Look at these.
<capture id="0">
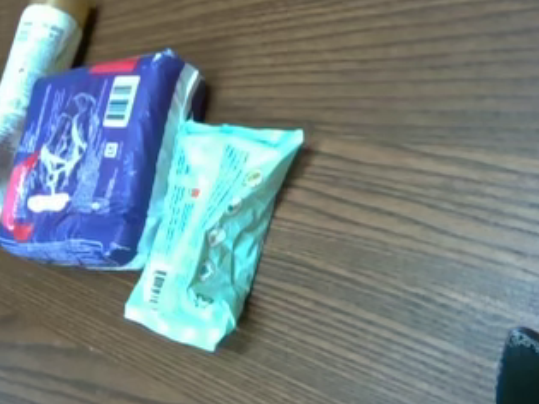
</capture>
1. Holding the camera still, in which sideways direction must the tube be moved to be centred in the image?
right
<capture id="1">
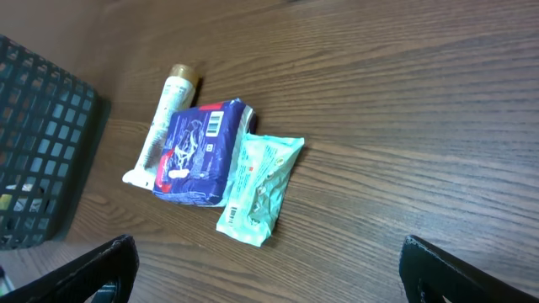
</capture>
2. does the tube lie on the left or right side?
left
